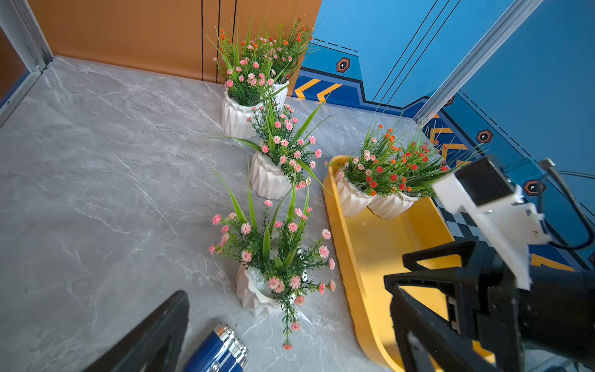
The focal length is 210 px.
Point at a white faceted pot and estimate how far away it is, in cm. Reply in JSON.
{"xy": [269, 182], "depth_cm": 38.1}
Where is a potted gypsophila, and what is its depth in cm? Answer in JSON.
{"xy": [273, 282], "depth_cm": 21.4}
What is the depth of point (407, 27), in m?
0.613
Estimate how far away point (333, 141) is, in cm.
60.2
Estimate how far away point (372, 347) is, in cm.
27.5
